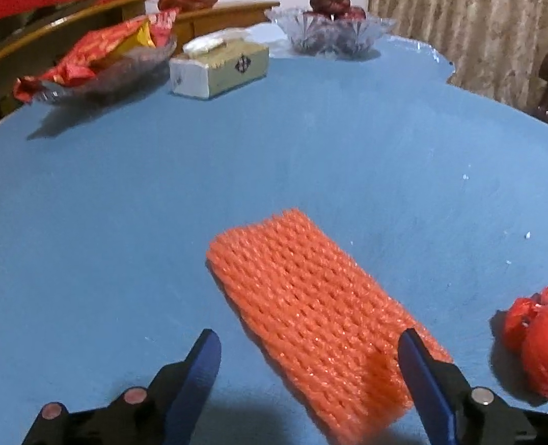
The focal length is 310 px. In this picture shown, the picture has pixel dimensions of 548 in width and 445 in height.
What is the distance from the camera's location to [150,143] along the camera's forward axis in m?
0.306

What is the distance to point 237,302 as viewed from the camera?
0.151m

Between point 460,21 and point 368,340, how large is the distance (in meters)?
2.302

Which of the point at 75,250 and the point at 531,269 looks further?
the point at 75,250

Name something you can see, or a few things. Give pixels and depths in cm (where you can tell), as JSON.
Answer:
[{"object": "orange foam net sleeve", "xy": [321, 318]}, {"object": "tissue box", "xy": [219, 68], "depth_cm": 36.1}, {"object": "blue table", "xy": [155, 209], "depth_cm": 22.7}, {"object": "glass fruit bowl", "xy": [331, 28]}, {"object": "snack dish", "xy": [104, 61], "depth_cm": 37.8}]

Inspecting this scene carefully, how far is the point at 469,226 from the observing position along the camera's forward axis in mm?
197

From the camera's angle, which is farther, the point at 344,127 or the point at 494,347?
the point at 344,127

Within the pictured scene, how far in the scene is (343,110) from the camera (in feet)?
1.112

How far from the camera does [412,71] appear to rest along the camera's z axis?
0.500 metres

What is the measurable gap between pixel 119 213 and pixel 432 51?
3.191 ft

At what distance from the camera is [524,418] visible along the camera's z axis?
5.1cm

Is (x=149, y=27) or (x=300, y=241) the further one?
(x=149, y=27)

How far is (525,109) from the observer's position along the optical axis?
1451mm

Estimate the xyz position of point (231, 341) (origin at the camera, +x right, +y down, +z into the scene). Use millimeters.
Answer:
(-22, 58, 147)

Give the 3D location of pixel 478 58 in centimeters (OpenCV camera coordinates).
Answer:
(130.0, -115.5, 155.3)

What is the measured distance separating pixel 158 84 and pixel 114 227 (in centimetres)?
35.1

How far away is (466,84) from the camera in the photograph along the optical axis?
5.643 ft

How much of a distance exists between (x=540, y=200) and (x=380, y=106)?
8.43 inches
